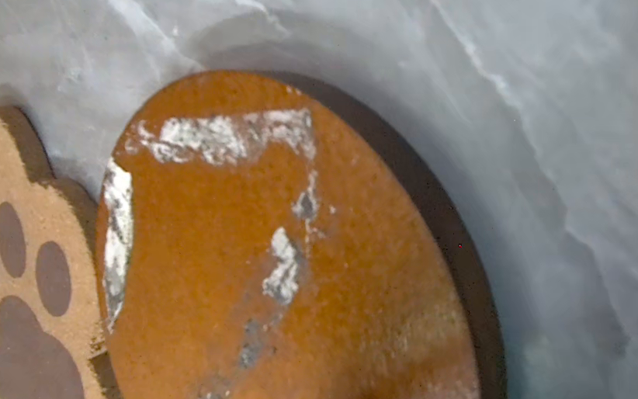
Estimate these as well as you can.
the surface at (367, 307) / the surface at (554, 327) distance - 3.1 centimetres
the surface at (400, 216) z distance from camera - 8.3 centimetres
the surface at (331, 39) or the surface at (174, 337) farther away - The surface at (174, 337)
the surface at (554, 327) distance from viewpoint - 8.0 centimetres
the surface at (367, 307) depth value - 9.0 centimetres
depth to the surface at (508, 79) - 7.9 centimetres
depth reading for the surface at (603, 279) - 7.4 centimetres
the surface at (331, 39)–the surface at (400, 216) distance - 3.7 centimetres
